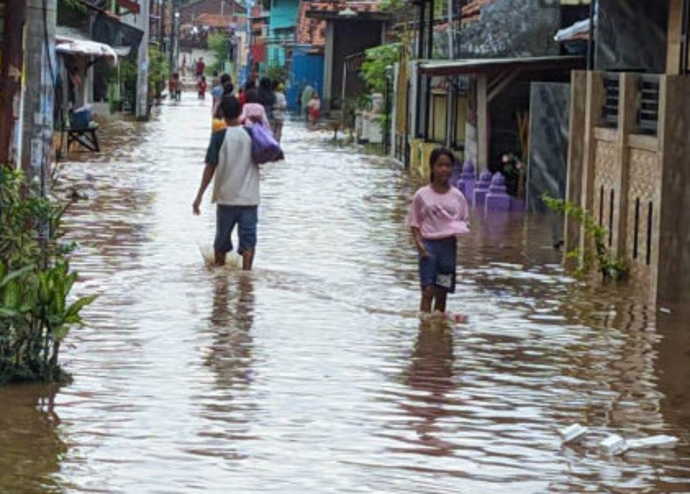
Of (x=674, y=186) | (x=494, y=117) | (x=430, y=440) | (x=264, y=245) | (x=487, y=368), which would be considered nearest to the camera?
(x=430, y=440)

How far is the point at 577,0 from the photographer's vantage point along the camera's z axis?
29189 mm

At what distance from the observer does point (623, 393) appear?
11875mm

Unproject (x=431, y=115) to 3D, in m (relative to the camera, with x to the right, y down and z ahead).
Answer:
(1.78, -2.69, 37.31)

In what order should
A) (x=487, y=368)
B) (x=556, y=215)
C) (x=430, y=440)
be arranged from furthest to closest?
(x=556, y=215) → (x=487, y=368) → (x=430, y=440)

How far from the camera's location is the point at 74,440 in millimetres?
9637

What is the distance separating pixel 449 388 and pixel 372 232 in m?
10.9

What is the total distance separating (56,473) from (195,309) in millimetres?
6157

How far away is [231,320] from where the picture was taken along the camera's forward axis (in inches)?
567

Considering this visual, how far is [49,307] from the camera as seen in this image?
1110 cm

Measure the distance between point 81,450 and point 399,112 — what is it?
104 feet

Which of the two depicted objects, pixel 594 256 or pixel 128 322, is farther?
pixel 594 256

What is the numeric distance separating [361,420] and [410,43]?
3206cm

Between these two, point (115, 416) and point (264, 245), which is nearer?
point (115, 416)

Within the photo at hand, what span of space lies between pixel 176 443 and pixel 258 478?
0.90 meters

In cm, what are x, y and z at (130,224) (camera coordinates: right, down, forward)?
(-265, -28, 2233)

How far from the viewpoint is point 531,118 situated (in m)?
25.8

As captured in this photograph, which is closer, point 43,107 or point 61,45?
point 43,107

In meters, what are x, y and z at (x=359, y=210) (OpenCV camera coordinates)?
(0.21, -0.51, 25.89)

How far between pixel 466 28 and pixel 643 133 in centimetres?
1580

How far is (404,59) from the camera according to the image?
41.5 m

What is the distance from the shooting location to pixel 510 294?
1701 centimetres

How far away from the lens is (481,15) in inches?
1296
